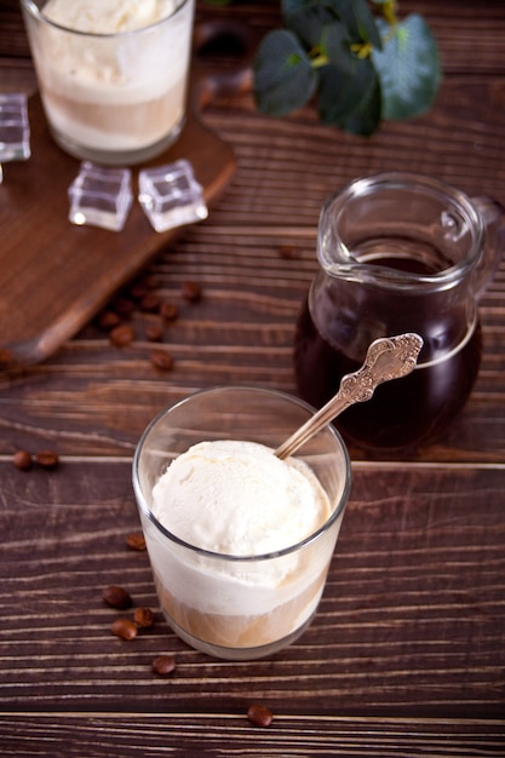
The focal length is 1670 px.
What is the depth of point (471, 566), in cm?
67.8
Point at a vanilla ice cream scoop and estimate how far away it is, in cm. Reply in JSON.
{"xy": [239, 499], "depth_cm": 60.5}
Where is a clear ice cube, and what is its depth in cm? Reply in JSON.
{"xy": [171, 195], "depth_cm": 79.3}
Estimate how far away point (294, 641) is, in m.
0.65
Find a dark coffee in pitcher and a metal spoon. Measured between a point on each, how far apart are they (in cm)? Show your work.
Dark coffee in pitcher: at (389, 400), depth ≈ 66.5 cm
Metal spoon: at (361, 384), depth ≈ 61.2 cm
Difference in the image plane ≈ 1.6 cm
Depth difference = 66.5 − 61.2 = 5.3 cm
Straight-line distance = √(difference in the image plane² + depth difference²) = √(1.6² + 5.3²) = 5.5 cm
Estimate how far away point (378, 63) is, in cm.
82.7
